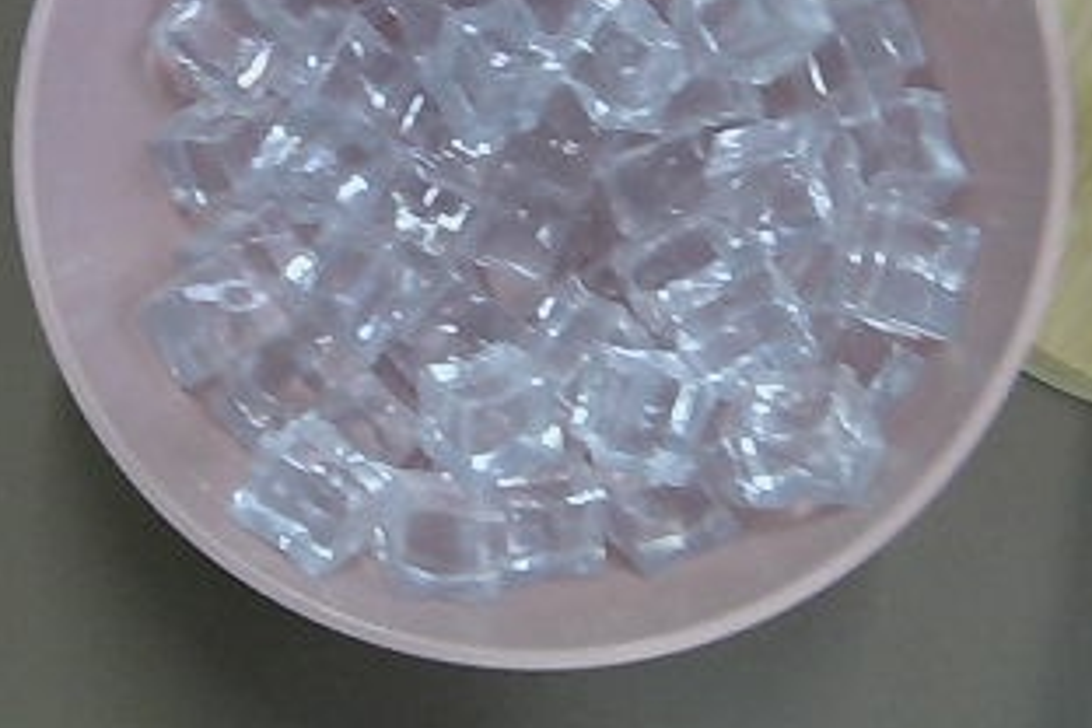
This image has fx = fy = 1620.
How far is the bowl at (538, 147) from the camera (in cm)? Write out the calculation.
Physical size ≈ 19.9 cm
Edge pixels: (15, 147), (1069, 147)
Size in the image = 1069 - 15 = 1054 px
Distance = focal length × physical size / size in the image = 1620 × 19.9 / 1054 = 30.6 cm
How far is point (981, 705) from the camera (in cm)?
38.9
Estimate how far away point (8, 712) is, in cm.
40.4
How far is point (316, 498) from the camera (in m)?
0.33
